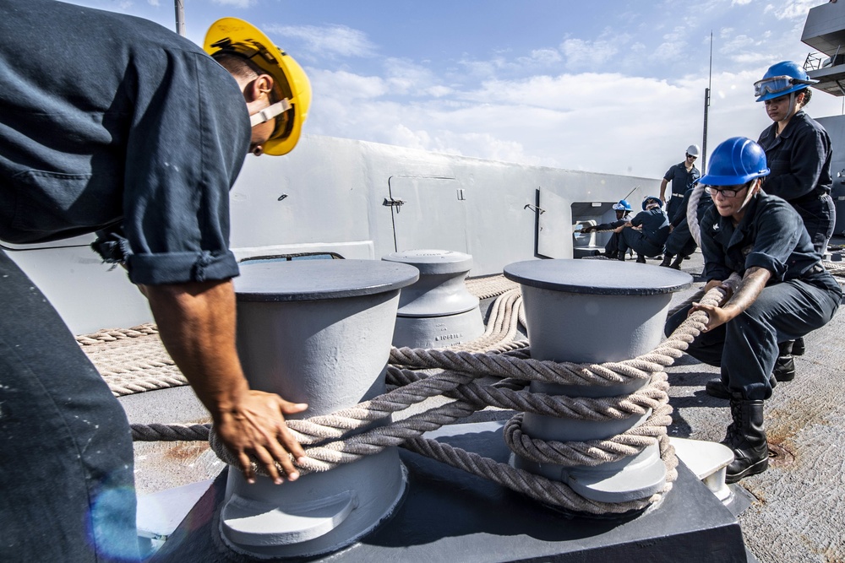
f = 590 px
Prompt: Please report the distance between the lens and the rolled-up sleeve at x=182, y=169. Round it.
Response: ~88cm

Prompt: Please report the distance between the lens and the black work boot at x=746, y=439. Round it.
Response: ~177cm

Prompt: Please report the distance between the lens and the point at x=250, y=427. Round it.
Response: ~99cm

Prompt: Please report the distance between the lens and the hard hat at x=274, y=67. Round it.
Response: ~119cm

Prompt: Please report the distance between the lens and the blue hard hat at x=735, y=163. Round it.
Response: ~199cm

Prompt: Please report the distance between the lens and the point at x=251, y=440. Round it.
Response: ~100cm

